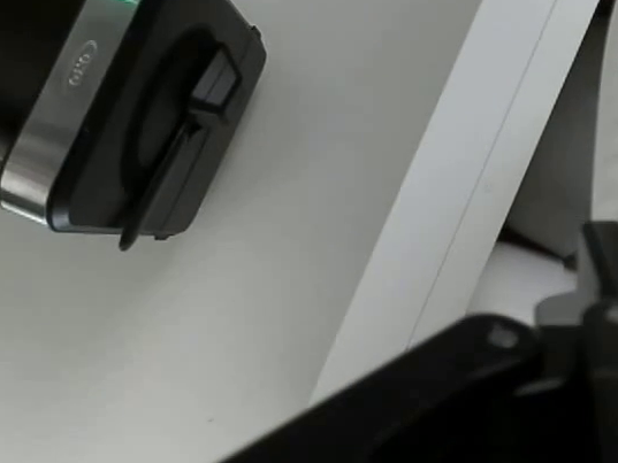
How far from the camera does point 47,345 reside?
773 millimetres

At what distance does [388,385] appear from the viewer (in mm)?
108

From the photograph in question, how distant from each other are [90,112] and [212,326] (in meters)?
0.324

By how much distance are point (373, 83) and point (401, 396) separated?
641mm

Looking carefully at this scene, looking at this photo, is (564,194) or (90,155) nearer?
(90,155)

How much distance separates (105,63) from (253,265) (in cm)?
31.4

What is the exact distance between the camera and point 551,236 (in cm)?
54.1

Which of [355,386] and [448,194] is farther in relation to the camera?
[448,194]

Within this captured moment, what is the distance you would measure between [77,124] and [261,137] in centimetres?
29.1

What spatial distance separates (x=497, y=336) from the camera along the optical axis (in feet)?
0.380

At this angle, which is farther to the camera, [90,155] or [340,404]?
[90,155]

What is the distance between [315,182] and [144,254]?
0.519ft

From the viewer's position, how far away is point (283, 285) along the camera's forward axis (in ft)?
2.438

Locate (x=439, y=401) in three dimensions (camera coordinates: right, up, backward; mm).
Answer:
(16, -21, -104)

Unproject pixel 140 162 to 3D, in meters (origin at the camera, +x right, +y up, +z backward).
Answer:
(-0.100, 0.043, -0.539)

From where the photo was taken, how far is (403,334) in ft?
1.249

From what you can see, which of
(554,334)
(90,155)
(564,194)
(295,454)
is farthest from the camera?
(564,194)

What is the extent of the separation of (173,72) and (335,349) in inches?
8.71

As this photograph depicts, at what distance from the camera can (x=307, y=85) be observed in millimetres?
736

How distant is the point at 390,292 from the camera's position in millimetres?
381

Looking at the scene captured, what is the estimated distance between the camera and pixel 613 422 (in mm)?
91

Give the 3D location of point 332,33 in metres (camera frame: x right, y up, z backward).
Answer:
(0.020, 0.172, -0.732)

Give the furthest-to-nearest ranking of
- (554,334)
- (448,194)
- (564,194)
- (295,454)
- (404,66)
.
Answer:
1. (404,66)
2. (564,194)
3. (448,194)
4. (554,334)
5. (295,454)
